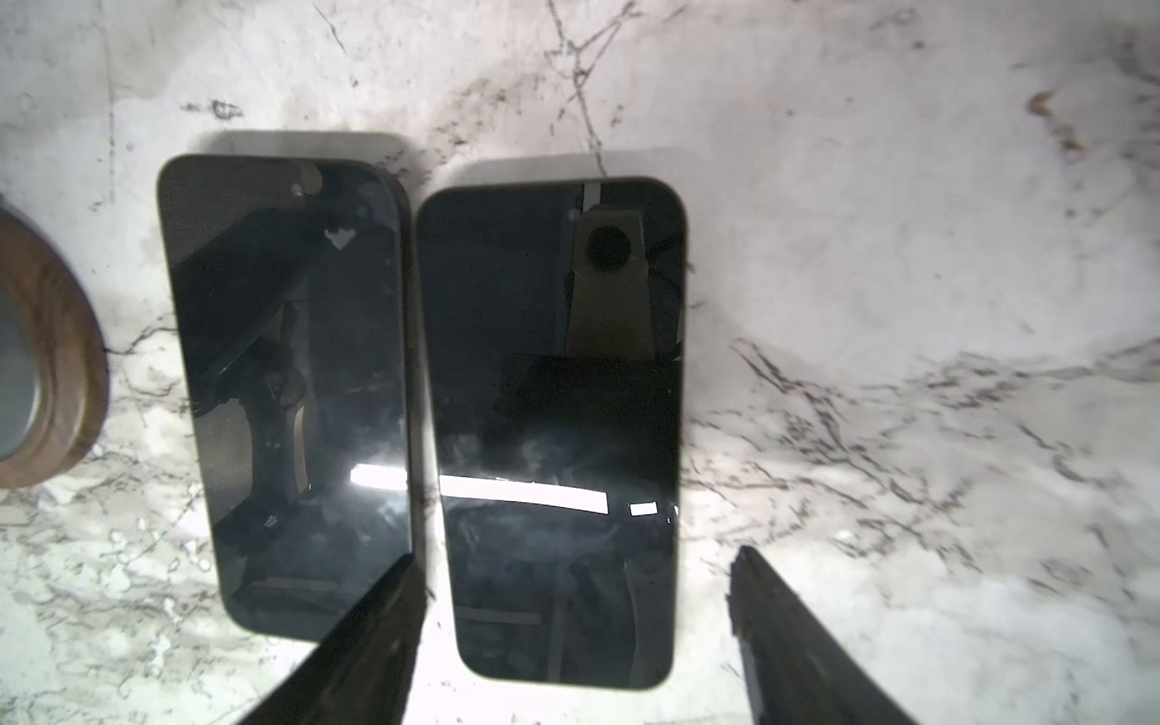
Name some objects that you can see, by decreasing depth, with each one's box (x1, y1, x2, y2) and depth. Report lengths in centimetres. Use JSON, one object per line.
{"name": "black smartphone", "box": [158, 155, 417, 640], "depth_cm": 11.3}
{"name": "black smartphone", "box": [415, 179, 686, 688], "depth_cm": 10.9}

